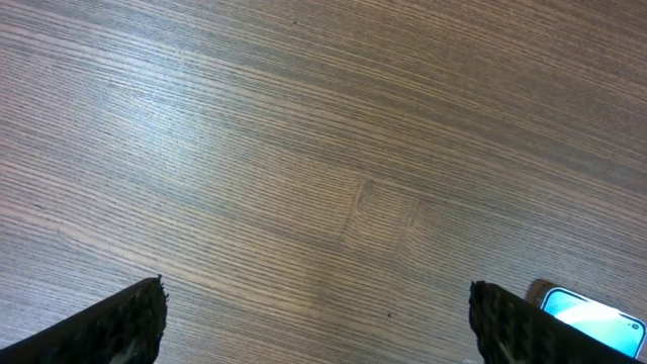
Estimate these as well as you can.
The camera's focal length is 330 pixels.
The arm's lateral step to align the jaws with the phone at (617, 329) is 190 mm right.
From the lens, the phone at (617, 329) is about 209 mm away.
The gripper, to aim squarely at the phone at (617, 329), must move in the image down.
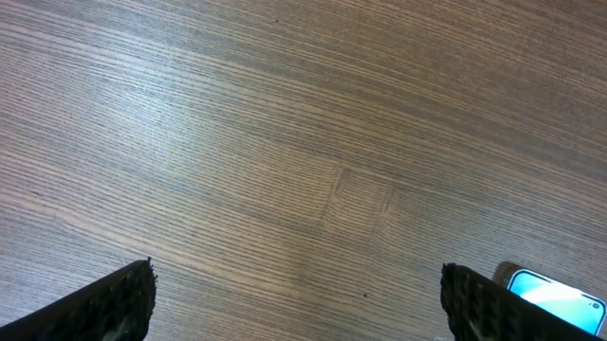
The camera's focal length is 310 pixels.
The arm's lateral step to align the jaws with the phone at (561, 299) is 178 mm right.
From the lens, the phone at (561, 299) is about 209 mm away.
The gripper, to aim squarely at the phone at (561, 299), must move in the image down.
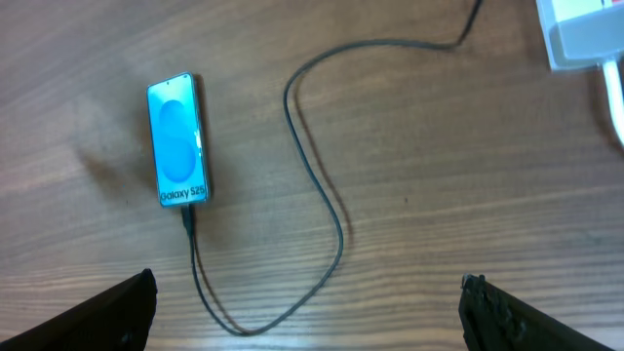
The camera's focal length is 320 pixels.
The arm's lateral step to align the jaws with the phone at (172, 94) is 160 mm left.
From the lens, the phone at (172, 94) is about 363 mm away.
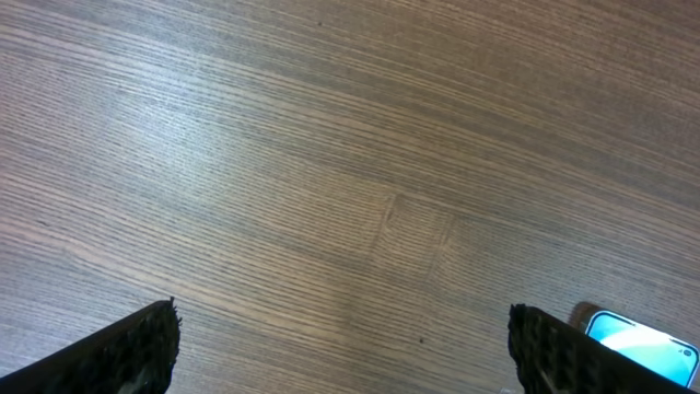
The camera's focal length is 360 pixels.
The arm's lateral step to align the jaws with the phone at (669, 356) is 191 mm right.
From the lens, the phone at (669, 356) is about 209 mm away.
